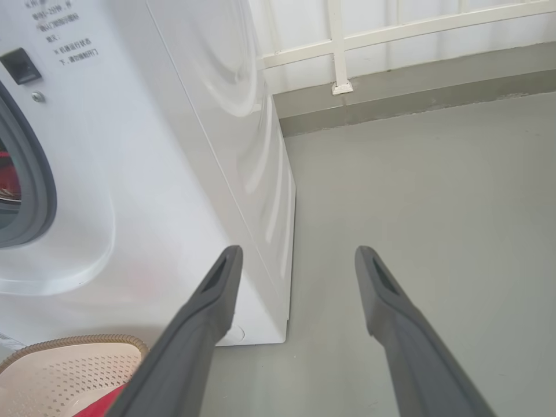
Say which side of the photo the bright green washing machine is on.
The washing machine is on the left side, but it is white, not bright green.
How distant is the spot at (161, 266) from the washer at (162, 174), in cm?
Measured point to point, the washer at (162, 174) and the spot at (161, 266) are 12.6 centimeters apart.
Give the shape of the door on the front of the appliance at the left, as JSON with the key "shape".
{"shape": "round"}
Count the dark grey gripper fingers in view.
There are two dark grey gripper fingers in view.
